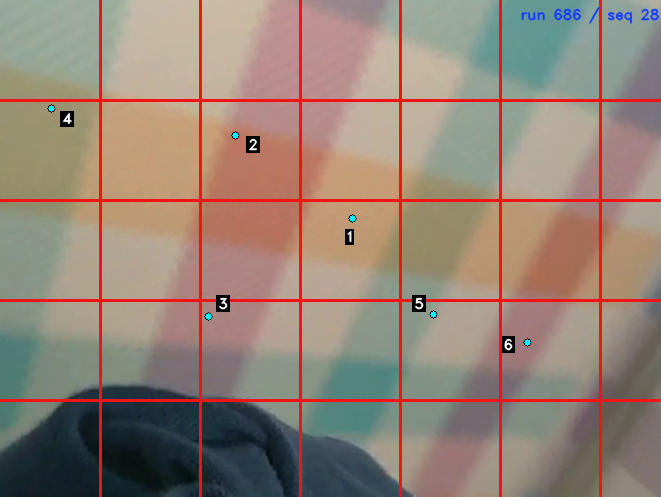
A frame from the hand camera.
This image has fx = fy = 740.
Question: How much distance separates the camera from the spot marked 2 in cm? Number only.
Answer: 50.8

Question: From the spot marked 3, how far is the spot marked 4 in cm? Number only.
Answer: 20.1

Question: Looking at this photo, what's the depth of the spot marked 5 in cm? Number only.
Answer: 69.2

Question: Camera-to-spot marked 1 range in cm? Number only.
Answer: 59.3

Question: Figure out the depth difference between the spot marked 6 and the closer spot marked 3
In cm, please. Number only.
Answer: 22.2

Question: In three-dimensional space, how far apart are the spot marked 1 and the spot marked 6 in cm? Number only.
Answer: 29.3

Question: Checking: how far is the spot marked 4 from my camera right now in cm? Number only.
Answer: 43.6

